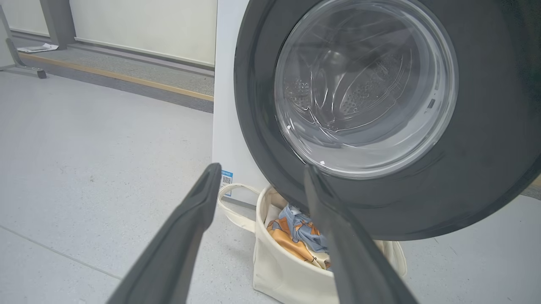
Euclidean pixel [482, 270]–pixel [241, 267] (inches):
31
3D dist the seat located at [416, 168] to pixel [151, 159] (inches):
no seat in view
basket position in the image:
[287, 274]
